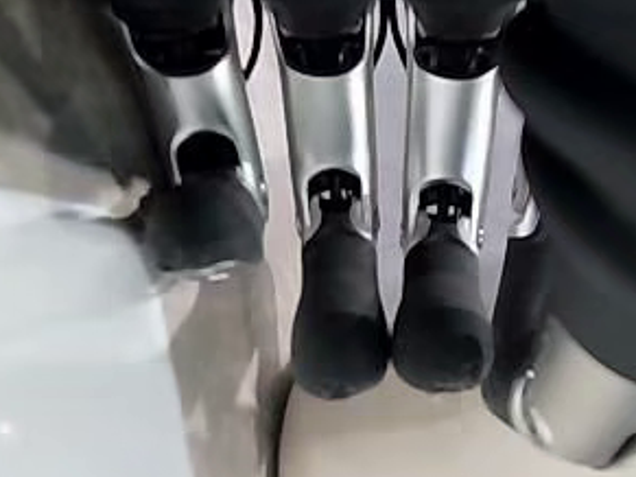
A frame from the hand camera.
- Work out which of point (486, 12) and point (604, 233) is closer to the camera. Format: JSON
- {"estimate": "point (604, 233)"}
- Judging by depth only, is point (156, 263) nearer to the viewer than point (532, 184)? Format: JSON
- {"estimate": false}
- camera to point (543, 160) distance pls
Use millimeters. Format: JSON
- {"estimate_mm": 72}
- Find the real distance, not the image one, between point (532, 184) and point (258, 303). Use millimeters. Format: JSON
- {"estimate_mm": 115}
